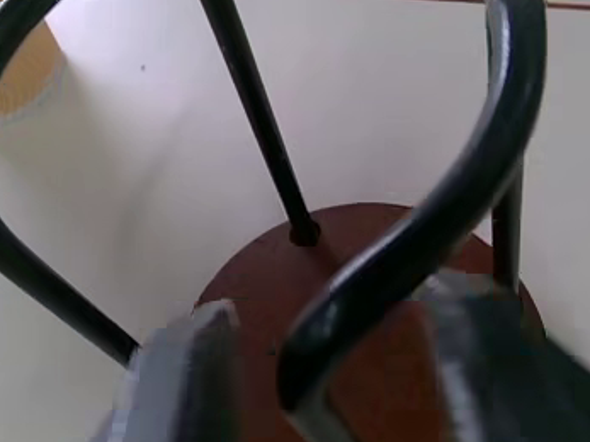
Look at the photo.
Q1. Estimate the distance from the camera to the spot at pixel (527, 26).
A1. 82 mm

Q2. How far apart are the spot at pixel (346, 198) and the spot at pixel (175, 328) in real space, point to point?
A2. 141 mm

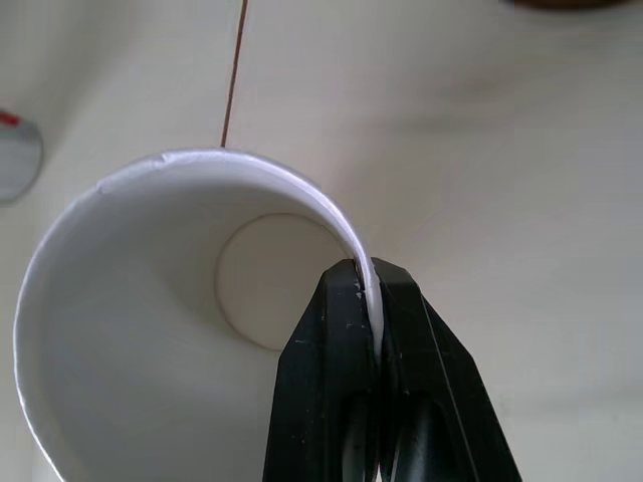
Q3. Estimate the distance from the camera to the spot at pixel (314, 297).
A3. 73 mm

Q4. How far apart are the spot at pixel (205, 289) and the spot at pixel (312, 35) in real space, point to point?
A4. 128 mm

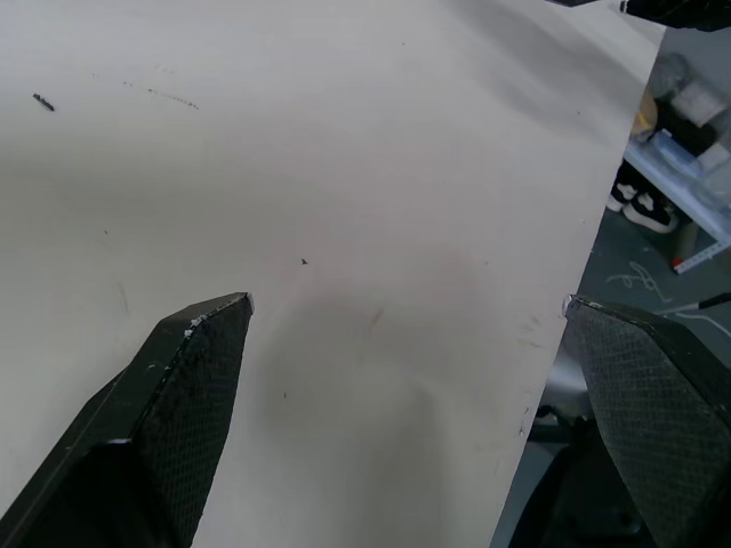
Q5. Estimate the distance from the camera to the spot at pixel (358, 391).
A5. 120 mm

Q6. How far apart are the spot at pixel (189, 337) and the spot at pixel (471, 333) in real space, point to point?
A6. 97 mm

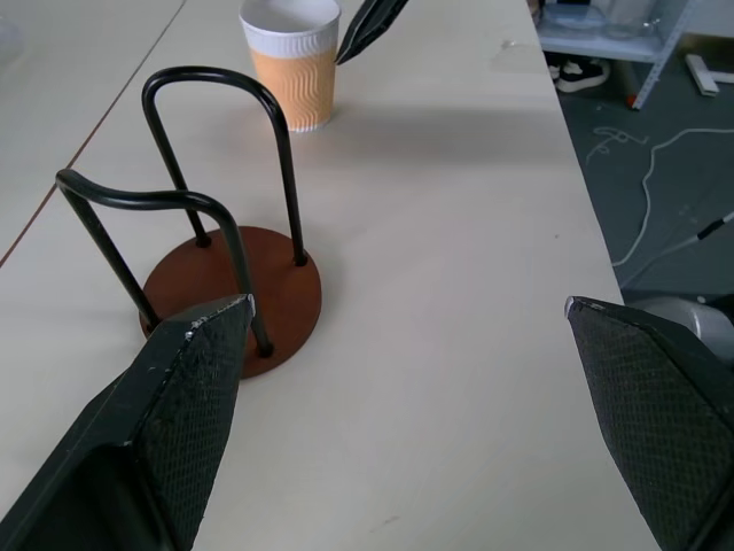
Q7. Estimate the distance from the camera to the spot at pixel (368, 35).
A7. 294 mm

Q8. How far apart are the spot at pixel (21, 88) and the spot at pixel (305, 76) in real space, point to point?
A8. 257 mm

